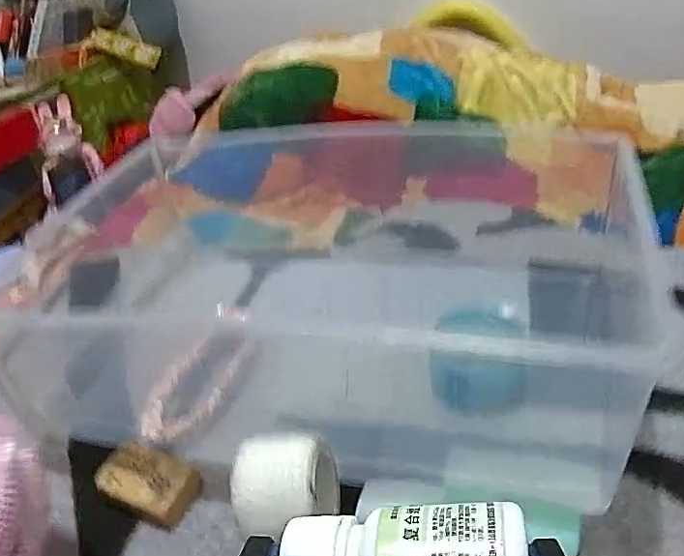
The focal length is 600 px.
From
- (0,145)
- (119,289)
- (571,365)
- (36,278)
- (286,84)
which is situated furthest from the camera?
(0,145)

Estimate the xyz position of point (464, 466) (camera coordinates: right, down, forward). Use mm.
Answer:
(38, 58, 177)

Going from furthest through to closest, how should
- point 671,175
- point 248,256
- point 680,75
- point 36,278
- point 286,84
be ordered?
point 680,75 → point 286,84 → point 671,175 → point 248,256 → point 36,278

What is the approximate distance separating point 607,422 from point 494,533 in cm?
6.7

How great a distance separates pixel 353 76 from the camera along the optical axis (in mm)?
765

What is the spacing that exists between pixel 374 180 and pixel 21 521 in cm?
22.2

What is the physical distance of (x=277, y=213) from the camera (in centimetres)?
32.8

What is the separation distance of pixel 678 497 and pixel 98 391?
0.21 metres

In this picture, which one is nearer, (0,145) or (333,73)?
(333,73)

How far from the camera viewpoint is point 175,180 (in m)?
0.34

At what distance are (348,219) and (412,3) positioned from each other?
1.48 metres

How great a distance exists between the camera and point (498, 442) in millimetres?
166

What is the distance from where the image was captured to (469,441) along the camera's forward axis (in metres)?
0.17

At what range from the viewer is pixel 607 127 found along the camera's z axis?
2.377ft

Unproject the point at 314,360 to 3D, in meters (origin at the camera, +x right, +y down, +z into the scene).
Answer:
(-0.008, 0.023, 0.167)

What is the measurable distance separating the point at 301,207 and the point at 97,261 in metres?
0.11

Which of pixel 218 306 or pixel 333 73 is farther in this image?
pixel 333 73

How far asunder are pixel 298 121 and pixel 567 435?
64.9cm

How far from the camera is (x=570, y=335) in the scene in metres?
0.25

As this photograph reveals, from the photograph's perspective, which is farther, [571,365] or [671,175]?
[671,175]

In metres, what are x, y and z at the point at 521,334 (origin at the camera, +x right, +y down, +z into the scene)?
(0.070, 0.021, 0.227)

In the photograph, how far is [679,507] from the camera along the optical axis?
16.7 cm

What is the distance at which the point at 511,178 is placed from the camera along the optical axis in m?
0.28
